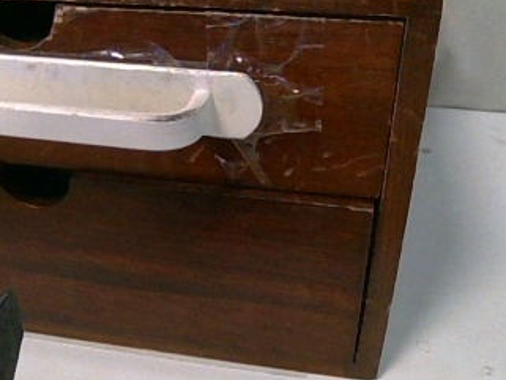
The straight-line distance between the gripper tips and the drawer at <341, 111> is 167 millimeters.
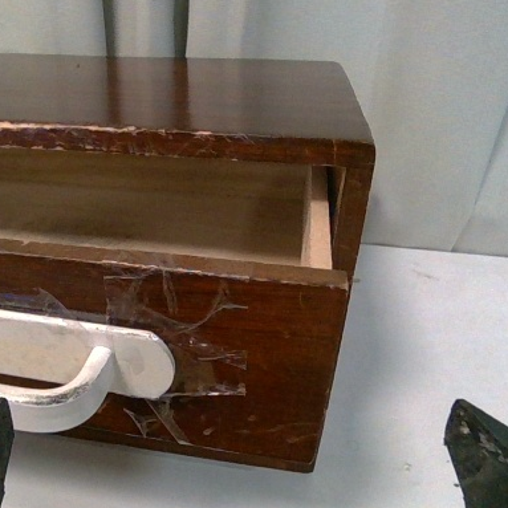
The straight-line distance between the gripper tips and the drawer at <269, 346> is 74 millimeters.
